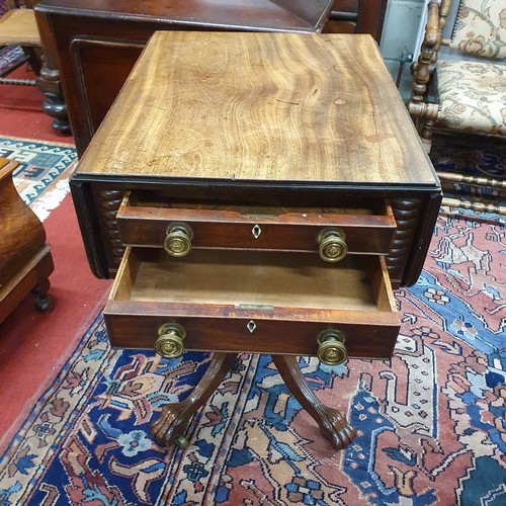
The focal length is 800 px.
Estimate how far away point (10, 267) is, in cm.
156.5
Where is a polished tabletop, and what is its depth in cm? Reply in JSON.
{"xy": [259, 113], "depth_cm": 119.7}
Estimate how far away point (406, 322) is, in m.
1.714
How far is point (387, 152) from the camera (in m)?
1.113
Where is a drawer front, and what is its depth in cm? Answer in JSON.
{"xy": [251, 335], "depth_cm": 107.5}
